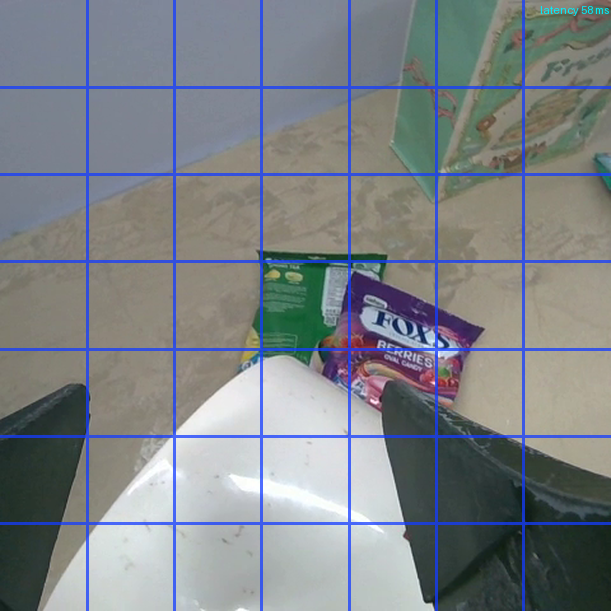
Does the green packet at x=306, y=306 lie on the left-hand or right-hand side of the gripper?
Pretty sure it's right.
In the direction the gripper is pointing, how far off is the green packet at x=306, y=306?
The green packet at x=306, y=306 is 26.3 centimetres ahead.
